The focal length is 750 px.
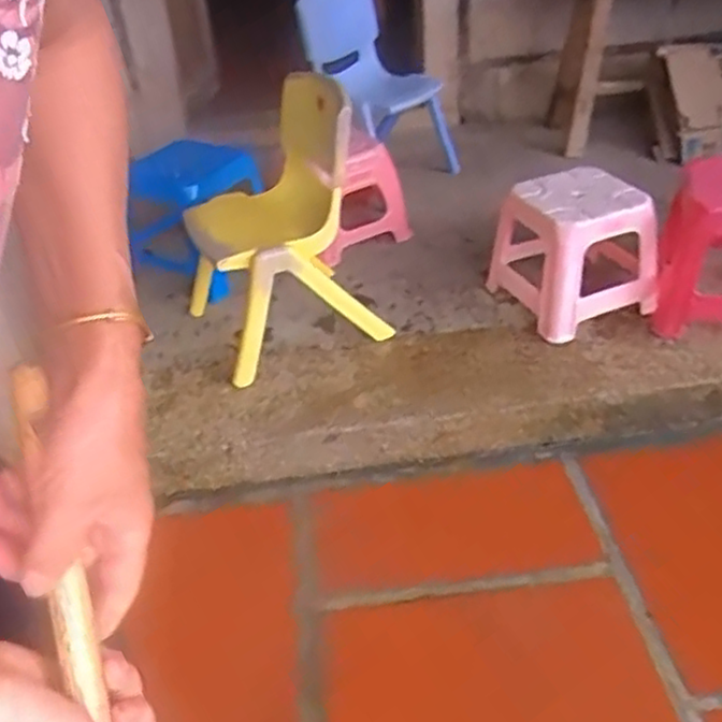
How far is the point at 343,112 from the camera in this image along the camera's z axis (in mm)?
1244

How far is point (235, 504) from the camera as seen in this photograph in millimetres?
1311

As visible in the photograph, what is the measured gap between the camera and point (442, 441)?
4.497 ft

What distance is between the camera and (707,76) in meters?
1.862

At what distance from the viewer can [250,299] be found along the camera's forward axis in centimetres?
135.5

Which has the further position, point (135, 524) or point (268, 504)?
point (268, 504)

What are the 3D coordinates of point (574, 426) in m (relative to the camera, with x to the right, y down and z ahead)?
(0.388, 0.118, 1.366)

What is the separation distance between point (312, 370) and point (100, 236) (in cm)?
106.1

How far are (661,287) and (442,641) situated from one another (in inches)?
31.68

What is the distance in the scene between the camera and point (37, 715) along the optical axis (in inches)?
13.48

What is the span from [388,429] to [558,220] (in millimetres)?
495

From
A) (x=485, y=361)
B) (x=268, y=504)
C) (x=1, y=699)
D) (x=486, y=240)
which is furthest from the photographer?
(x=486, y=240)

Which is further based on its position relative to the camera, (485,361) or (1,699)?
(485,361)

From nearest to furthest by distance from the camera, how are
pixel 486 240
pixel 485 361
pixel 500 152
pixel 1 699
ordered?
pixel 1 699, pixel 485 361, pixel 486 240, pixel 500 152

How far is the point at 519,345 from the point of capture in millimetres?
1465

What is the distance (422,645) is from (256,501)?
375 millimetres

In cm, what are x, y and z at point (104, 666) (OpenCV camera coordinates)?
(-13.2, 15.8, 38.8)

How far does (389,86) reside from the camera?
186.4 centimetres

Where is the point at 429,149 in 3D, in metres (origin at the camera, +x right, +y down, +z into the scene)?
(0.189, -0.584, 2.079)

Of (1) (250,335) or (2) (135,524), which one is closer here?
(2) (135,524)

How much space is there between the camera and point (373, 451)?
1366 millimetres

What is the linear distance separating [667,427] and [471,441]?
36.4cm

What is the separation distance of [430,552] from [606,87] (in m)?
1.389
